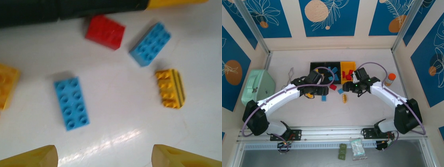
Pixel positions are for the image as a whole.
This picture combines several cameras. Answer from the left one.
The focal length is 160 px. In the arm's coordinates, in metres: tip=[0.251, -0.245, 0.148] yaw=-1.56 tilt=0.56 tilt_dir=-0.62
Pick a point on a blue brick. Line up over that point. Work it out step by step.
Blue brick: pixel (72, 103)
Going straight down, the gripper lands at: (74, 123)
Error right in the image ≈ -0.002 m
Error up in the image ≈ 0.025 m
Image right, in the arm's axes = (cos(yaw), sin(yaw)) = (cos(-1.56), sin(-1.56)) = (0.011, -1.000)
Image up, in the arm's axes = (-sin(yaw), cos(yaw)) = (1.000, 0.011)
Move = error right × image right + error up × image up = -0.002 × (0.011, -1.000) + 0.025 × (1.000, 0.011) = (0.025, 0.002) m
New position = tip + move = (0.251, -0.245) + (0.025, 0.002) = (0.276, -0.243) m
Distance to move = √(0.025² + 0.002²) = 0.025 m
Lined up to begin with (within 0.02 m)? 0.025 ≥ 0.02, so no
